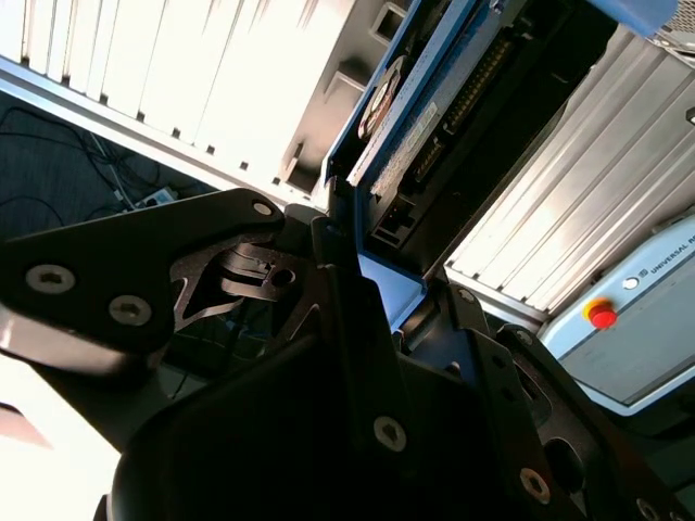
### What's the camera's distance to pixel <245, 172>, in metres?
0.49 m.

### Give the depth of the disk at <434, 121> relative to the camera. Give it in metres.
0.12 m.

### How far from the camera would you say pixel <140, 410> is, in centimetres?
7 cm.

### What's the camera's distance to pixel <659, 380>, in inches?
24 in.

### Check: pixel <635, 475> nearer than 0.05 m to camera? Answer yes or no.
No.

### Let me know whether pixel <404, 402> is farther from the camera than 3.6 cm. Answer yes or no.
Yes.

